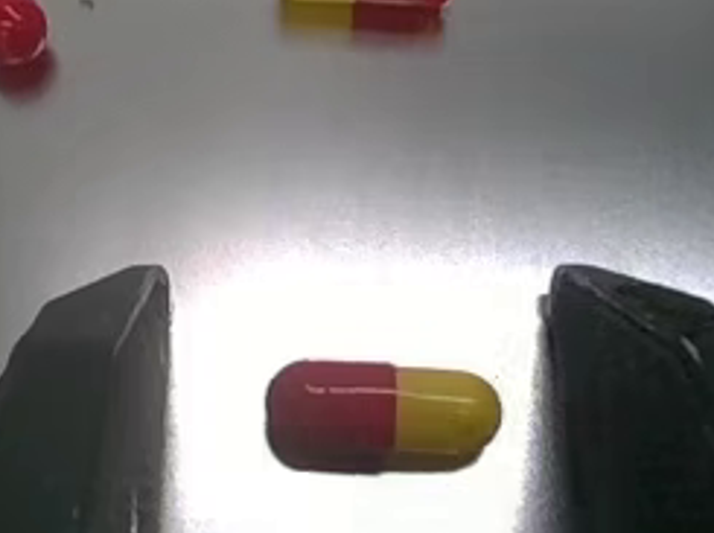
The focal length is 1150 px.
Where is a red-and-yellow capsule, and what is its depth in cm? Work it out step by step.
Location: (336, 412)
Endpoints: (266, 416), (499, 416)
Size in pixels = 499 - 266 = 233 px
Actual size ≈ 2.0 cm
Depth = focal length * actual size / size in pixels = 1150 * 2.0 / 233 = 9.9 cm
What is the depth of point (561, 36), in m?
0.119
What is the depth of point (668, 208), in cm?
10.9
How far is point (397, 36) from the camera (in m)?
0.119
